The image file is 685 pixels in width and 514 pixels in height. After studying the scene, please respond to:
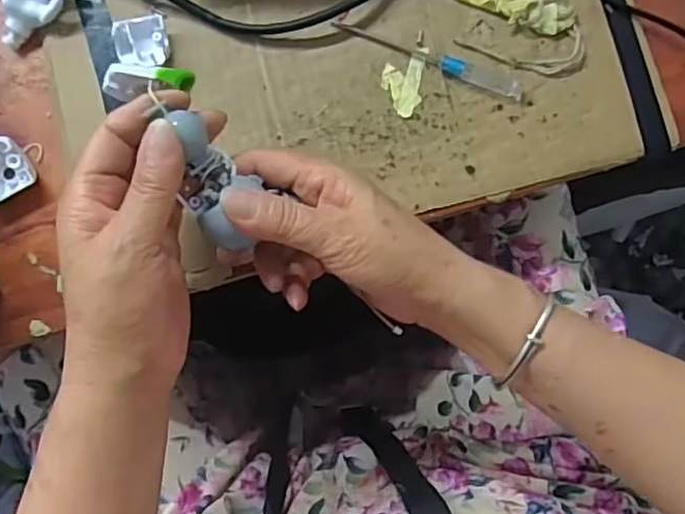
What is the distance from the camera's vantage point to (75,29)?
0.400m

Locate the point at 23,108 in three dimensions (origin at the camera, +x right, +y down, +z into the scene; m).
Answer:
(-0.194, -0.091, 0.402)

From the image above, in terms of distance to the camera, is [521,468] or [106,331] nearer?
[106,331]

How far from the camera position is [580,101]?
1.299 feet

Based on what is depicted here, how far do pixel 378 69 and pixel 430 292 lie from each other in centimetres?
16.5

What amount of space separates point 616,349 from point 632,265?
60.7 centimetres

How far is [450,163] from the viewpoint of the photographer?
1.294 ft

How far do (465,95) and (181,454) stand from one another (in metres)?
0.306

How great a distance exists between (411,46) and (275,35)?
0.086 meters

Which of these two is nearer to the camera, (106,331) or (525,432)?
(106,331)

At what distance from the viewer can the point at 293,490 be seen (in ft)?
1.505

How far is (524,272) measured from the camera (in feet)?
1.461

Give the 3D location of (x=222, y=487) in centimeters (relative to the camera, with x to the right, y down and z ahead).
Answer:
(-8.2, 15.8, 44.3)

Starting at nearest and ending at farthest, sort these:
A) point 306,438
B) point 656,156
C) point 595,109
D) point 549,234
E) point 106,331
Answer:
point 106,331 → point 595,109 → point 549,234 → point 306,438 → point 656,156

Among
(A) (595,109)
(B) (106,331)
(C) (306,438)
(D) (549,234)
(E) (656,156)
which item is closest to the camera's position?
(B) (106,331)

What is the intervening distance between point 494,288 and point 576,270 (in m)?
0.174

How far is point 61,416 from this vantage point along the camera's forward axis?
0.926ft

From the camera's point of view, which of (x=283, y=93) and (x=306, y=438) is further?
(x=306, y=438)

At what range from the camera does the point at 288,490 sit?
45.9cm

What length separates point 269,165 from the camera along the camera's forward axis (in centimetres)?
32.5

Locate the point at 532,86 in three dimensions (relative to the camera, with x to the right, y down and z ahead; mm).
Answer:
(119, -107, 397)

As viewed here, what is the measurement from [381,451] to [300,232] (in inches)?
8.37

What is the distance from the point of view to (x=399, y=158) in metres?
0.394
